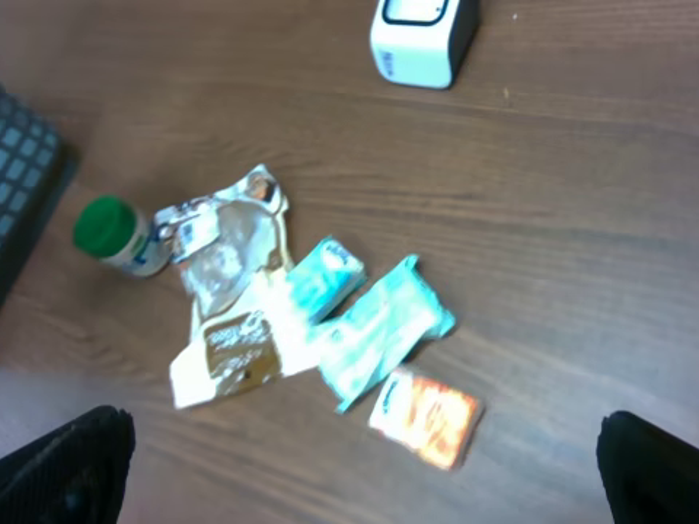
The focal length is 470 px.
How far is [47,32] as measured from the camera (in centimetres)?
95.5

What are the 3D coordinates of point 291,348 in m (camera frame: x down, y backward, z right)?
(0.080, -0.440, -0.052)

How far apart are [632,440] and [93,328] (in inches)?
23.91

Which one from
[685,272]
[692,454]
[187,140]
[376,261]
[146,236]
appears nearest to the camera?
[692,454]

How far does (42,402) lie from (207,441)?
246mm

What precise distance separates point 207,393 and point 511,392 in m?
0.27

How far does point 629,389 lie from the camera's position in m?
0.33

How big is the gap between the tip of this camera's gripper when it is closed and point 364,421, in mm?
318

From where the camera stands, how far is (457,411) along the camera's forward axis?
342 mm

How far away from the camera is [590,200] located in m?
0.39

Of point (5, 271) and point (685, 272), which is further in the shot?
point (5, 271)

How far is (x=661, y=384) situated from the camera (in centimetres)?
31.9

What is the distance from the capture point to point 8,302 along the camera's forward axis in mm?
661

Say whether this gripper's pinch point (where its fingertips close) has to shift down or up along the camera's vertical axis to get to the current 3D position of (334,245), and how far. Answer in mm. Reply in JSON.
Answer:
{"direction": "up", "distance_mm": 50}

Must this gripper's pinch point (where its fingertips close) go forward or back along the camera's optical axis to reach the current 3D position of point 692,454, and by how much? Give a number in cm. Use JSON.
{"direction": "back", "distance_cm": 2.5}

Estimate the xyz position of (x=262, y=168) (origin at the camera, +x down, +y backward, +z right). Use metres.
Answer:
(-0.101, -0.512, -0.092)

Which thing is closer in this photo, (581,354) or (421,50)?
(581,354)

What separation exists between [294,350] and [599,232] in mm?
283

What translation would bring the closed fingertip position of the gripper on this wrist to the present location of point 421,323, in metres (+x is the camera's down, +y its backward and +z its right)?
(0.015, -0.282, 0.053)

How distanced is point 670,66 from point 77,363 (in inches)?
27.06

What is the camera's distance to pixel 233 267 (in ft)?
1.62

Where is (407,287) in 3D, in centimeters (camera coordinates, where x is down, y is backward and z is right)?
(2.1, -39.4, 4.9)

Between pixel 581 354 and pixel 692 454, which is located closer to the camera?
pixel 692 454

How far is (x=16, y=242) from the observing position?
0.66 meters

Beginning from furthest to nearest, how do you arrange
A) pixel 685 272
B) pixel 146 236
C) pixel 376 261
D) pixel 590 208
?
1. pixel 146 236
2. pixel 376 261
3. pixel 590 208
4. pixel 685 272

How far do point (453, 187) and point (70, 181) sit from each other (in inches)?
22.79

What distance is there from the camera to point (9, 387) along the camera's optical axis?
0.59 m
